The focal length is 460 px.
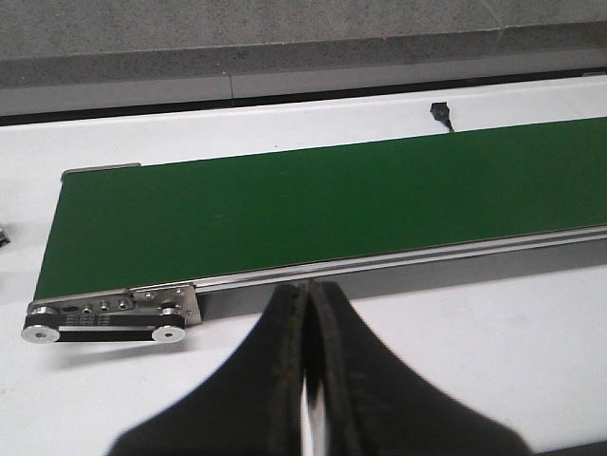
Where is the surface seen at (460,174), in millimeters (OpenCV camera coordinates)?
(158, -33, 473)

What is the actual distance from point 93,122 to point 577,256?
611 mm

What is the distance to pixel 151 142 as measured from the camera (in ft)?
1.994

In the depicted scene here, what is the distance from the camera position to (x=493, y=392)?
1.307ft

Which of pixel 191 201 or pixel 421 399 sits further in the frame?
pixel 191 201

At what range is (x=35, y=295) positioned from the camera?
37.7 cm

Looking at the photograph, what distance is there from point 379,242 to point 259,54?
1.055 feet

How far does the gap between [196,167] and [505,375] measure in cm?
35.0

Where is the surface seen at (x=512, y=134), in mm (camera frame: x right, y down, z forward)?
(227, -79, 510)

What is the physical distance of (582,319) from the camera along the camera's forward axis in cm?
44.3

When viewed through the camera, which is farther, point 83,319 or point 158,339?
point 158,339

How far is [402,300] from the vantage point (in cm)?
45.7

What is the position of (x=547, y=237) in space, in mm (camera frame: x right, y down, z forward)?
(221, 27, 425)

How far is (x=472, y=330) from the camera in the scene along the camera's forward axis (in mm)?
436

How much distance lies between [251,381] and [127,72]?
0.602 m

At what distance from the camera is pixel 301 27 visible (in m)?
0.621

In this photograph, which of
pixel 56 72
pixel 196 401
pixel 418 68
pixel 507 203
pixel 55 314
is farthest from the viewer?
pixel 418 68

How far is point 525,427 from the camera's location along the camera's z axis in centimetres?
38.1

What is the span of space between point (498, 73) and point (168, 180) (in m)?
0.510

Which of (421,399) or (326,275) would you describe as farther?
(326,275)

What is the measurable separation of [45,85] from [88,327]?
1.221 feet

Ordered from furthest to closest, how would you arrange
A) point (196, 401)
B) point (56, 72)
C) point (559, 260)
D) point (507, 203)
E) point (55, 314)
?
1. point (56, 72)
2. point (559, 260)
3. point (507, 203)
4. point (55, 314)
5. point (196, 401)

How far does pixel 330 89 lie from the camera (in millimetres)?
668
